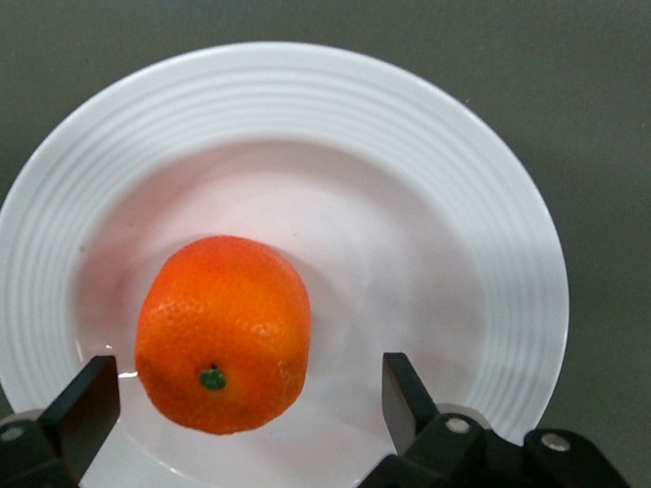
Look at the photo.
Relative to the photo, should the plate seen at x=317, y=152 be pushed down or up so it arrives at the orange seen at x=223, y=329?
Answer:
Down
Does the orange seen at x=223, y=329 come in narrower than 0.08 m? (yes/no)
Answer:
Yes
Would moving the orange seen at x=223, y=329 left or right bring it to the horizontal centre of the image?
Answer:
Right
